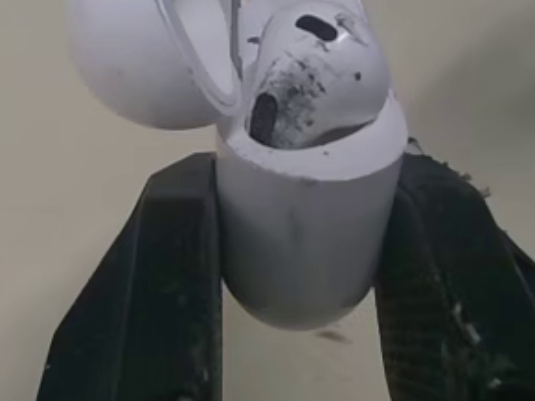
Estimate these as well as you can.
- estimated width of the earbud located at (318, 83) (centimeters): 1.4
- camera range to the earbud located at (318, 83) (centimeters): 7.1
